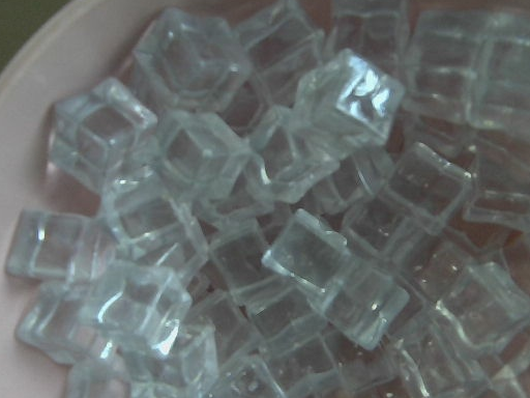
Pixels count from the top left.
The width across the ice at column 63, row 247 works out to 20 millimetres.
